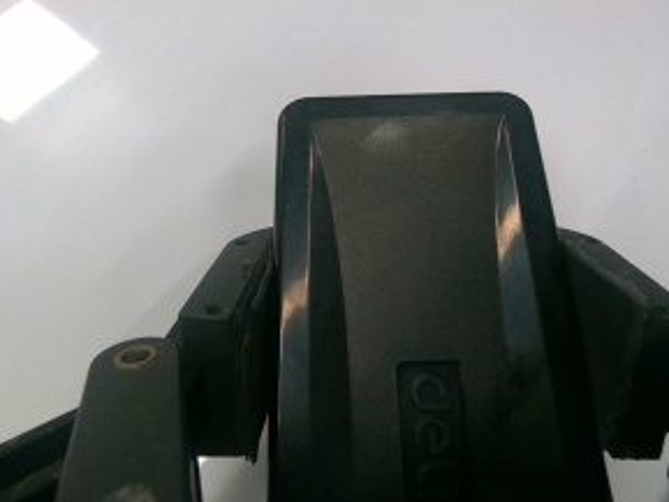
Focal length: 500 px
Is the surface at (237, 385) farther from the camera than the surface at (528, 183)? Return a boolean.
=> false
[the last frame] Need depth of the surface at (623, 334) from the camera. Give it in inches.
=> It's roughly 3 in from the lens.
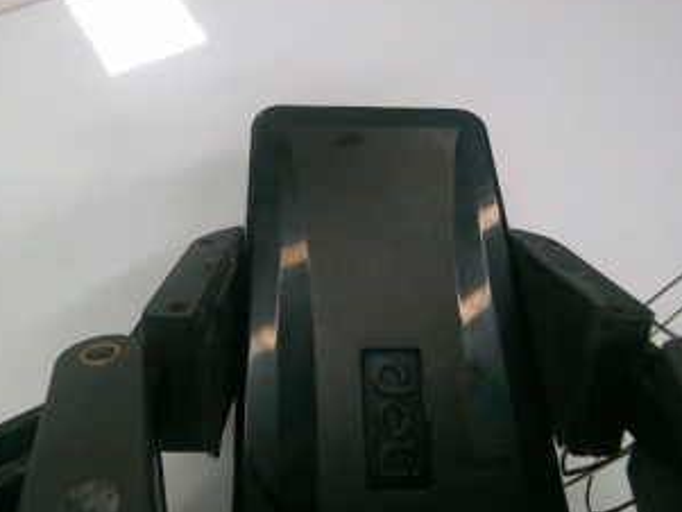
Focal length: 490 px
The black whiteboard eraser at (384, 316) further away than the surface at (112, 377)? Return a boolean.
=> true
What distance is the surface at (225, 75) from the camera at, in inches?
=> I'd say 6 in.
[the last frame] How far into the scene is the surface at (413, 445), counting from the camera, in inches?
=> Around 3 in.
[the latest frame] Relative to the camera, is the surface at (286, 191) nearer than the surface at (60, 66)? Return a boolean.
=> true
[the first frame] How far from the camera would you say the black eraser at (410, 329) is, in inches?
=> Roughly 3 in.
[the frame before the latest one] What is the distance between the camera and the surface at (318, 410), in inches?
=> I'd estimate 3 in.
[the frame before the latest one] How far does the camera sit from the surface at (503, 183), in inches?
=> It's roughly 4 in from the lens.
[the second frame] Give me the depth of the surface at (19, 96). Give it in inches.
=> 6 in, roughly.
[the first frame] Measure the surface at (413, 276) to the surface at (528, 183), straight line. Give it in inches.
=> My estimate is 1 in.
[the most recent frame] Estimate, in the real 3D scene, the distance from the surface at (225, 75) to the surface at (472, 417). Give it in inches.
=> Looks like 5 in.
